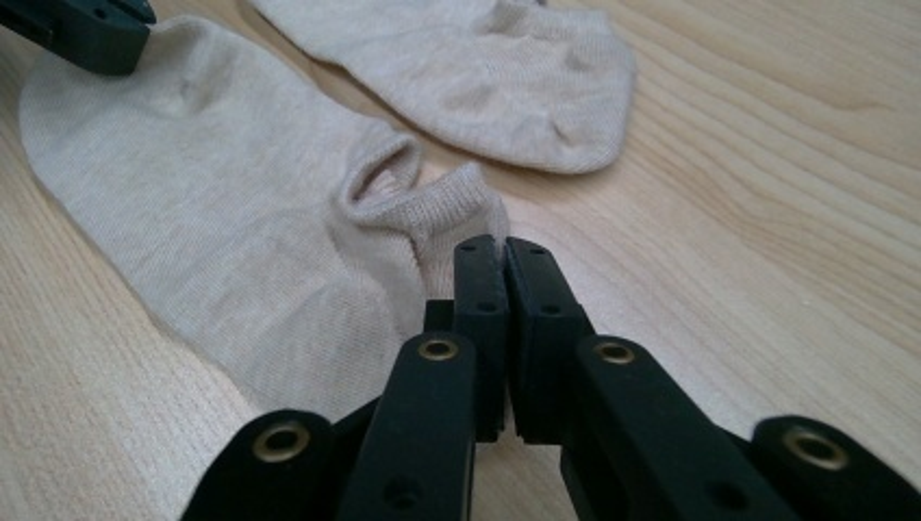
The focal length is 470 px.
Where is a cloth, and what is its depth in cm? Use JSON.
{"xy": [502, 72], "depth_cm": 15.7}
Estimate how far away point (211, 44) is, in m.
0.145
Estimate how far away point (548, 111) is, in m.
0.150
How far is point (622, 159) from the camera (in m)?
0.147
